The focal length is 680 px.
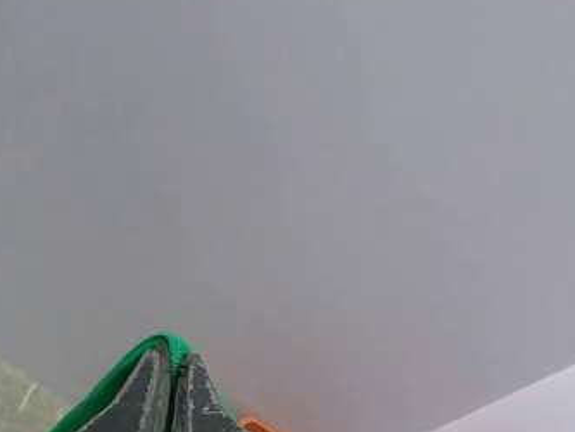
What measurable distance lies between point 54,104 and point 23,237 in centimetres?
17.0

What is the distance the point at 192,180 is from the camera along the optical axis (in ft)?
2.417

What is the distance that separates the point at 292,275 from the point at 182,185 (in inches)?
7.62

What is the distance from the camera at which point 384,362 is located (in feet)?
3.202

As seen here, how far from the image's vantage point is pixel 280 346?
0.921 m

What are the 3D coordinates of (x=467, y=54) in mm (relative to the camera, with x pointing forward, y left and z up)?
(706, -174, 156)

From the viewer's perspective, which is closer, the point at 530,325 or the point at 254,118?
the point at 254,118

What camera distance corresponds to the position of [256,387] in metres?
0.964

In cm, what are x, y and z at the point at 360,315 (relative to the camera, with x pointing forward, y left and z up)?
(91.0, -9.5, -13.3)

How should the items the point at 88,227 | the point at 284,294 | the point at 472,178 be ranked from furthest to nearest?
the point at 284,294, the point at 472,178, the point at 88,227

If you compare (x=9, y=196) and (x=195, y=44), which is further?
(x=9, y=196)

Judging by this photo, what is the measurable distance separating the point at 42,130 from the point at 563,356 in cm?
80.5

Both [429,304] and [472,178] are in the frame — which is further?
[429,304]

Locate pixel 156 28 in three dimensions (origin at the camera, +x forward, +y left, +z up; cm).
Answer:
(63.3, 12.2, 17.2)

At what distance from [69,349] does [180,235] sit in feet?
0.762

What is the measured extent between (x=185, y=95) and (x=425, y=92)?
245 mm

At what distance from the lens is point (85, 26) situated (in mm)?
619

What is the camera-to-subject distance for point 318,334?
920 millimetres

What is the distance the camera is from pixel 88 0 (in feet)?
1.990

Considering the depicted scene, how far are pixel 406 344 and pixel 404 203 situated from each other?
0.251 meters

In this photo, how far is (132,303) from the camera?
2.705 ft

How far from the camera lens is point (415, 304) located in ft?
3.002

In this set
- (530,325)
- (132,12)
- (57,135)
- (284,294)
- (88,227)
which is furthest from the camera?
(530,325)
